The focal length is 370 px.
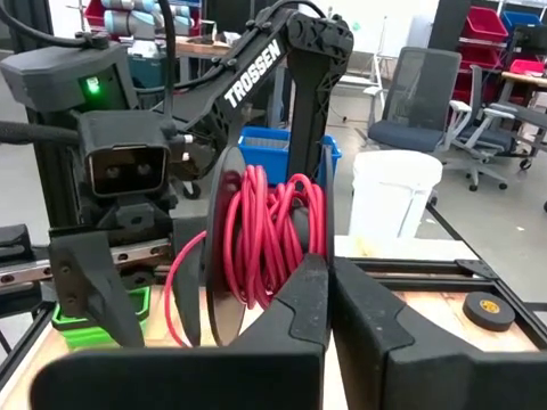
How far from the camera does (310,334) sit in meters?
0.061

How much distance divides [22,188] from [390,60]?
418.3 cm

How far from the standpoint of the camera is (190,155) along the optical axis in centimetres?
33.0

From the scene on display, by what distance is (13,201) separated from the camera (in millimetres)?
2406

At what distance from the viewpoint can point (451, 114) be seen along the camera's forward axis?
2.750 m

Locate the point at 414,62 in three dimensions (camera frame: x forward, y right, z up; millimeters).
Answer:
(2749, 1075, 1090)

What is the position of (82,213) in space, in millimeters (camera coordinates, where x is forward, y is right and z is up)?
(234, -118, -5)

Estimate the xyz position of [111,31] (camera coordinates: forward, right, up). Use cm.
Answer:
(220.4, -94.9, 101.8)

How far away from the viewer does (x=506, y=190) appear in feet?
10.786

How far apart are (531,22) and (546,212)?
8.438 ft

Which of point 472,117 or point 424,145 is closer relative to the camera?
point 424,145

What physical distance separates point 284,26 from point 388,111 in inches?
109.04

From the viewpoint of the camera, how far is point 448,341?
0.194ft

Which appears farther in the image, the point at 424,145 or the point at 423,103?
the point at 423,103

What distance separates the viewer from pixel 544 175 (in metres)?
3.715

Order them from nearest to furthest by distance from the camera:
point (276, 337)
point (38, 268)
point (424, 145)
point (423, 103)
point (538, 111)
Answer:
point (276, 337) < point (38, 268) < point (424, 145) < point (423, 103) < point (538, 111)

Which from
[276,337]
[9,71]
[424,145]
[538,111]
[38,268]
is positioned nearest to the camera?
[276,337]

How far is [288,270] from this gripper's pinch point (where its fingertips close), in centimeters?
2.1

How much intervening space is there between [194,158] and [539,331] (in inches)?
23.06

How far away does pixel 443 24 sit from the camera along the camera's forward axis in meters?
4.085

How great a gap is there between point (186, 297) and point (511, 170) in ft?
14.700

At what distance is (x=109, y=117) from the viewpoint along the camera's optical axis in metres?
0.229

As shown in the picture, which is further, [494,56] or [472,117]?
[494,56]

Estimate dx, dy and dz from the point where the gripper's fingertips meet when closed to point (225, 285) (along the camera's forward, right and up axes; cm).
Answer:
(1.5, -3.3, -0.8)

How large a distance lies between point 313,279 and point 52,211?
55.5 centimetres

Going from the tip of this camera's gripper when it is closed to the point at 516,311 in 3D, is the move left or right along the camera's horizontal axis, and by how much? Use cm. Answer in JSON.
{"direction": "right", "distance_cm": 39.2}

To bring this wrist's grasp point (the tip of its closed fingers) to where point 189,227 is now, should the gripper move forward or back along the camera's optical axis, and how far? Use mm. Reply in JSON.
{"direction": "forward", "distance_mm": 141}
